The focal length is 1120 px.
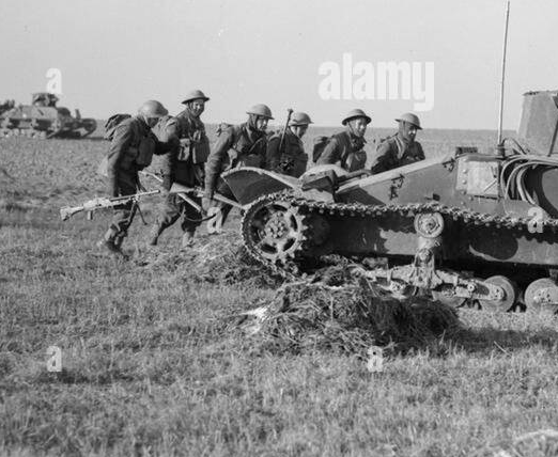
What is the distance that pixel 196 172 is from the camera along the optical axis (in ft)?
53.1

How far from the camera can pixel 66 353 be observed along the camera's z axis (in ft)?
31.3

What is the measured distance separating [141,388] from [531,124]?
21.2 ft

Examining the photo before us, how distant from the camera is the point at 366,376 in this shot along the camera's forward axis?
8.91 m

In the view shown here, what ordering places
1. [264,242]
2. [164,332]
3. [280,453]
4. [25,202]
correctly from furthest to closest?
[25,202], [264,242], [164,332], [280,453]

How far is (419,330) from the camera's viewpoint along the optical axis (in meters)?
9.98

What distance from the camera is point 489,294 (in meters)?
12.1

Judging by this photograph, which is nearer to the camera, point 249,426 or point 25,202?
point 249,426

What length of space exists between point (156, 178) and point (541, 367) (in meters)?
8.70

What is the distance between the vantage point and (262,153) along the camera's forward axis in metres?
15.8

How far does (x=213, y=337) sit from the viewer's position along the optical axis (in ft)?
33.6

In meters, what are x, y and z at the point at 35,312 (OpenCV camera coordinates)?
(-2.33, 0.79, 11.13)

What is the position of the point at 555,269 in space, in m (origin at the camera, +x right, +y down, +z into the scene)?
(3.13, 0.47, 12.51)

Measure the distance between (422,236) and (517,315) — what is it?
1.41 meters

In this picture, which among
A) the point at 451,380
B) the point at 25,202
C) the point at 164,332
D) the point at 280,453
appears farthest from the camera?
the point at 25,202

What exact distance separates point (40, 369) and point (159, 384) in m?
0.97

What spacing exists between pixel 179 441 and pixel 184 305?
4378 millimetres

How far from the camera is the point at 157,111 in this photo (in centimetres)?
1607

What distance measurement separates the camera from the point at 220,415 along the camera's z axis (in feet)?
25.8

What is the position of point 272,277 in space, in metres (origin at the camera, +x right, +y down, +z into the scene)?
(-0.07, 0.56, 13.05)

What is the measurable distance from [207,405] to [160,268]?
5.76 m

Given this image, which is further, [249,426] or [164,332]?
[164,332]

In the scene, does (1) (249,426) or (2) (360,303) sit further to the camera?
(2) (360,303)
